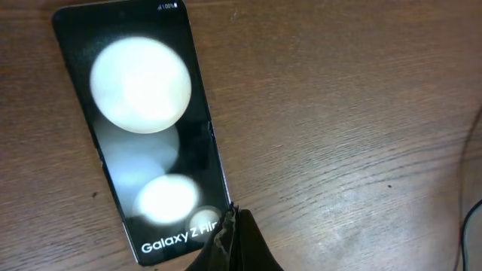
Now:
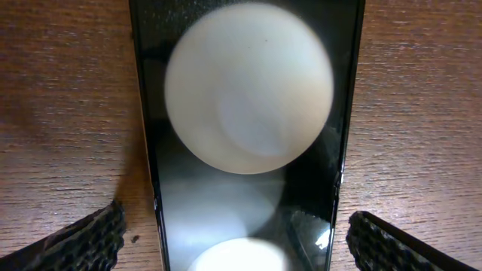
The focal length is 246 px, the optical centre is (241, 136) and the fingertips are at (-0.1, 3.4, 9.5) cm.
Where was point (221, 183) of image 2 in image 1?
[139, 141]
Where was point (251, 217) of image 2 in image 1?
[164, 159]
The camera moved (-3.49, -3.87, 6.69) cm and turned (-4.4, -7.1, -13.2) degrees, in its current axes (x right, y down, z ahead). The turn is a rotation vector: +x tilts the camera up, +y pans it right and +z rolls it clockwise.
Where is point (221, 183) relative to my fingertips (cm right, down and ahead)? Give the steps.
Match in image 1: (139, 141)
Lens distortion: small
With the camera's turn undone = (139, 141) rotated by (4.4, 7.1, 13.2) degrees = (176, 103)
Disparity in y = 103 - 183 = -80 px
Pixels from centre = 103 - 136 = -33 px
Depth = (focal length * move down - pixels from centre * move ahead) / disparity = (246 * (-3.87) - (-33) * 6.69) / (-80) = (-952.02 - (-220.77)) / (-80) = -731.25 / (-80) = 9.1 cm
Right of the camera = (x - centre x) * depth / focal length = (221 - 241) * 9.1 / 246 = -0.7 cm
Down from the camera = (y - centre y) * depth / focal length = (183 - 136) * 9.1 / 246 = 1.7 cm
Offset = (right, down, depth) - fingertips = (-0.7, 1.7, 9.1) - (-0.1, 3.4, 9.5) = (-0.6, -1.7, -0.4) cm
If I closed now, would that point be between the fingertips? maybe
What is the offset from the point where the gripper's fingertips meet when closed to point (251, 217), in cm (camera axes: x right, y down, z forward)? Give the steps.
Match in image 1: (164, 159)
Lens distortion: small
With the camera's turn undone = (164, 159) rotated by (4.4, 7.1, 13.2) degrees = (195, 126)
Disparity in y = 126 - 217 = -91 px
Pixels from centre = 126 - 136 = -10 px
Depth = (focal length * move down - pixels from centre * move ahead) / disparity = (246 * (-3.87) - (-10) * 6.69) / (-91) = (-952.02 - (-66.9)) / (-91) = -885.12 / (-91) = 9.7 cm
Right of the camera = (x - centre x) * depth / focal length = (251 - 241) * 9.7 / 246 = 0.4 cm
Down from the camera = (y - centre y) * depth / focal length = (217 - 136) * 9.7 / 246 = 3.2 cm
Offset = (right, down, depth) - fingertips = (0.4, 3.2, 9.7) - (-0.1, 3.4, 9.5) = (0.5, -0.2, 0.2) cm
If I closed now, would that point be between the fingertips? yes
